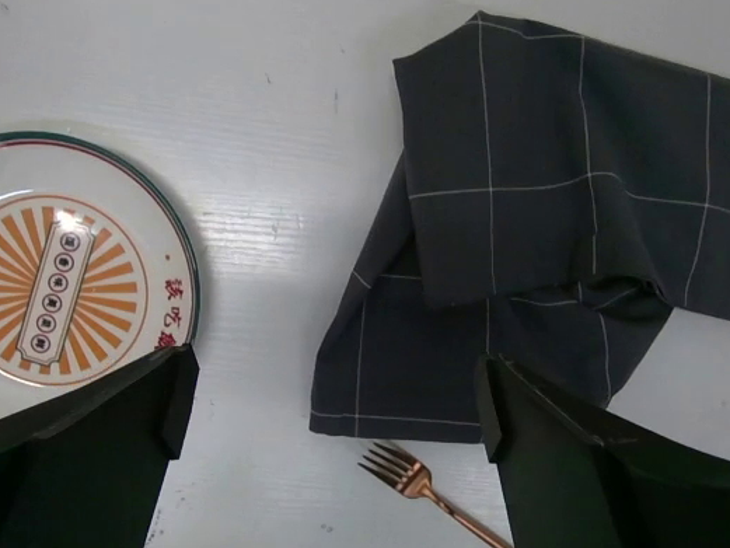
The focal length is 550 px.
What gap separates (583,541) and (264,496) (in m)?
0.331

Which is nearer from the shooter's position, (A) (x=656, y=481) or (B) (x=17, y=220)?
(A) (x=656, y=481)

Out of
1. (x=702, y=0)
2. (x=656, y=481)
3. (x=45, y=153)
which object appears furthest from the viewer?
(x=702, y=0)

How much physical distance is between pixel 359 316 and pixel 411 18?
198 mm

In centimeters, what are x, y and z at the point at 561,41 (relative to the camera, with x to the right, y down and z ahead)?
(12.9, -15.2, 36.9)

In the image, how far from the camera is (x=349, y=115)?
0.367 metres

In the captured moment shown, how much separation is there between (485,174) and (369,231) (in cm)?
8.2

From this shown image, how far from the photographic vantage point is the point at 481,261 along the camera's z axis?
0.353m

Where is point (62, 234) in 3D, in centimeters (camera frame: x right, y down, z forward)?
(-19.6, -2.5, 35.2)

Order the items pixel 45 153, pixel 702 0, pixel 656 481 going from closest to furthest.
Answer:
pixel 656 481 → pixel 45 153 → pixel 702 0

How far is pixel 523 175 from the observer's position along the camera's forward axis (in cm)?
35.7

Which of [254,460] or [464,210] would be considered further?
[254,460]

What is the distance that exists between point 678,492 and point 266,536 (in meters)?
0.372

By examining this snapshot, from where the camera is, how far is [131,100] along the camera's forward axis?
0.354 m

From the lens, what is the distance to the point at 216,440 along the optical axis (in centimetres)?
37.1

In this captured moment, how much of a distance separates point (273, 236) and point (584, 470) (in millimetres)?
303

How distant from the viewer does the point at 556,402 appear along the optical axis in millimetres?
104

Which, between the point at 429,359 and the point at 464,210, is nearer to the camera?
the point at 464,210

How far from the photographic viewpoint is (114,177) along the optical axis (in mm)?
352

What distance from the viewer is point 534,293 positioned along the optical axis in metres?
0.373

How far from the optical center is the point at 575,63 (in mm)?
366

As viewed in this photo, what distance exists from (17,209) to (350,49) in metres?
0.238

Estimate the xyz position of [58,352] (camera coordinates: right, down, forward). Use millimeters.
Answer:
(-203, 52, 356)
